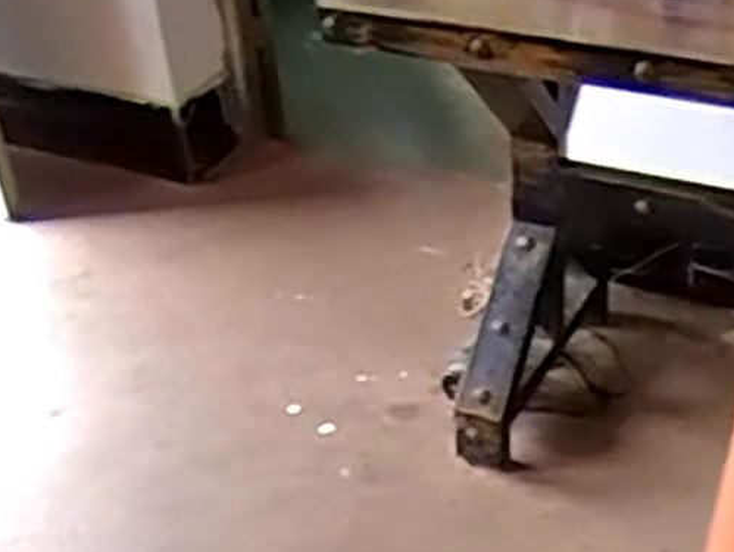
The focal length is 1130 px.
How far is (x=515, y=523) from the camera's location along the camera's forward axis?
1.605 m

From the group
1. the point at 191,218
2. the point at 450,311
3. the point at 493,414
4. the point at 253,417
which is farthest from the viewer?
the point at 191,218

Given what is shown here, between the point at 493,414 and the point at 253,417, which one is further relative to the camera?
the point at 253,417

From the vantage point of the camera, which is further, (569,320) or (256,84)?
(256,84)

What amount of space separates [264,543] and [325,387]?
13.86 inches

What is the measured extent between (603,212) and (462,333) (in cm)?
34.4

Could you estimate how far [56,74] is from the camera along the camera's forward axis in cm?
259.2

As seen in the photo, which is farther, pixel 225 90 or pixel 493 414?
pixel 225 90

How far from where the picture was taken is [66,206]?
2476 millimetres

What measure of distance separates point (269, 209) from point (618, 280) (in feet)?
2.855

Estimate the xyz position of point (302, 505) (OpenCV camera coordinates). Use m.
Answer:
(-0.095, 0.342, 1.695)

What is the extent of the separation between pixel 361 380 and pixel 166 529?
42.4 centimetres

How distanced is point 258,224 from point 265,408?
66.6 cm

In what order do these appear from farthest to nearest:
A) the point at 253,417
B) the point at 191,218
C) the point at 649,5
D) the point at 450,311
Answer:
the point at 191,218 > the point at 450,311 > the point at 253,417 > the point at 649,5

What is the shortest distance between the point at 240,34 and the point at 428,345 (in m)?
0.895

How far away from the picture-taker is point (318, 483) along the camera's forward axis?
1.743m

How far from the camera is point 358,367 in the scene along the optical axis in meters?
1.979

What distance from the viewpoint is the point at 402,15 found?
1.330 meters

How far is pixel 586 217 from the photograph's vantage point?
2.025 m

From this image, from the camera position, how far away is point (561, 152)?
1.646 meters

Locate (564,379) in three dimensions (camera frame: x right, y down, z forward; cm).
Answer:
(32.9, 17.2, 186.5)

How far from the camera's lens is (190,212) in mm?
2492

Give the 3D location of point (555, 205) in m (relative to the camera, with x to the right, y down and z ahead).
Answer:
(0.288, -0.108, 1.715)
